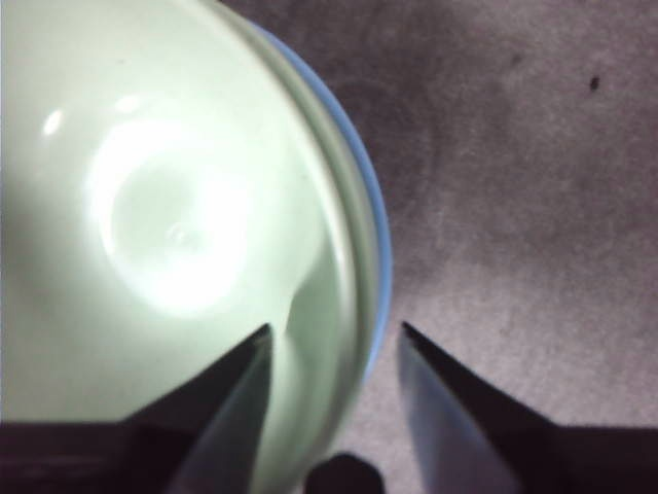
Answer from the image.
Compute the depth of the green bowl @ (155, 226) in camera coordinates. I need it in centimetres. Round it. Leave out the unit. 17
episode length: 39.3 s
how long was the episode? The episode was 39.3 s long.
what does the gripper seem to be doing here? It seems to be grasping a bowl by its rim.
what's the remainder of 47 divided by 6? 5
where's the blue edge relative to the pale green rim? right next to it, on the outer side
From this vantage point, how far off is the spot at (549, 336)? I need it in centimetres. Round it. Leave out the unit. 16
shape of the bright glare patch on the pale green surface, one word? Ring
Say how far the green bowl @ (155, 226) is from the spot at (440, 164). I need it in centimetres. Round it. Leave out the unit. 11
